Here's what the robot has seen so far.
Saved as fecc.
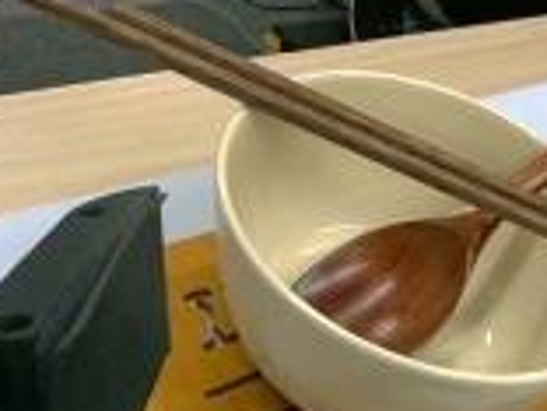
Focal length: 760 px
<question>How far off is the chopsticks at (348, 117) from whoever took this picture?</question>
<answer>21.4 cm.</answer>
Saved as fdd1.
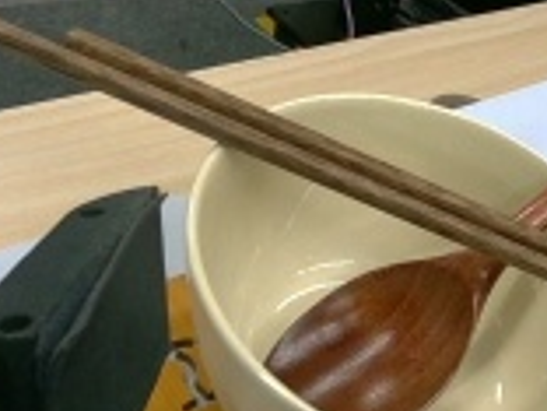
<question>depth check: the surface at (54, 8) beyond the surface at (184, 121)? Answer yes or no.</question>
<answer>Yes.</answer>
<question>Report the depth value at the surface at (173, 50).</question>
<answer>149.8 cm.</answer>
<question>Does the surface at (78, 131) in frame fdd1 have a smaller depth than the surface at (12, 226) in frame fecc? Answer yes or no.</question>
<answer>No.</answer>
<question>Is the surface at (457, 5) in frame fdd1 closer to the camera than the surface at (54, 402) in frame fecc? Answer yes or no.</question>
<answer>No.</answer>
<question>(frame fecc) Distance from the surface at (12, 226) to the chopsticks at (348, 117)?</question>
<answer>12.1 cm.</answer>
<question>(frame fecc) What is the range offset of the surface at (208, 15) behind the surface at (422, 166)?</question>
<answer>146.1 cm.</answer>
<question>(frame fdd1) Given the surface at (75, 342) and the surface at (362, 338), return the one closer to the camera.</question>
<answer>The surface at (75, 342).</answer>
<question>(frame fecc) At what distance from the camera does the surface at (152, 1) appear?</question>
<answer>166.9 cm.</answer>
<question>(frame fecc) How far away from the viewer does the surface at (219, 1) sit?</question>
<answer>173.5 cm.</answer>
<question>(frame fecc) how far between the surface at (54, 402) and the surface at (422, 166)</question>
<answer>15.2 cm.</answer>
